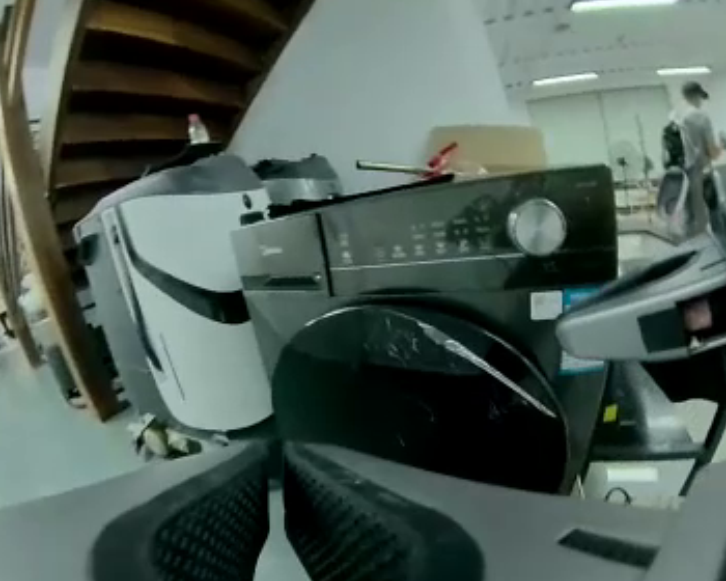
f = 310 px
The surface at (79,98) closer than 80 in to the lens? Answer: Yes
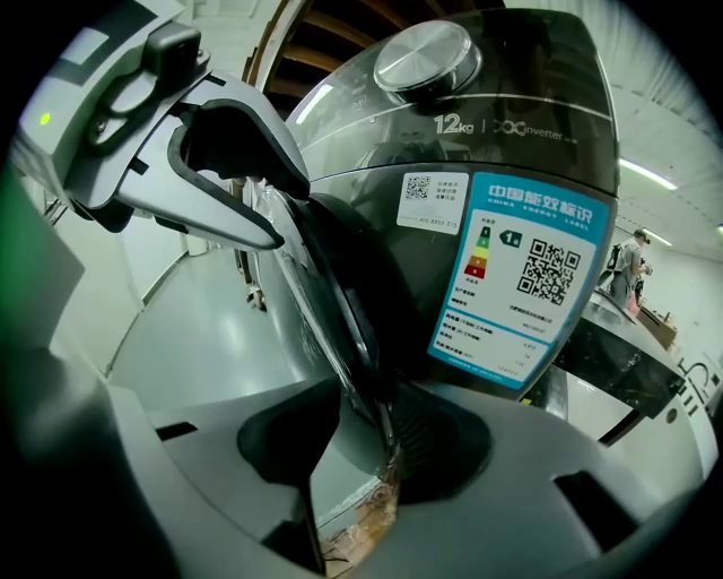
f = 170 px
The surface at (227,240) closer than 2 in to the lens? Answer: No
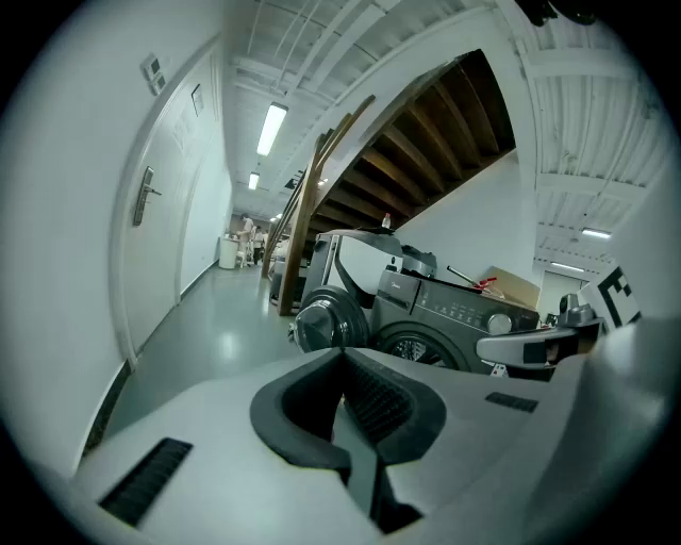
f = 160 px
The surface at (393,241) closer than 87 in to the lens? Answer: Yes
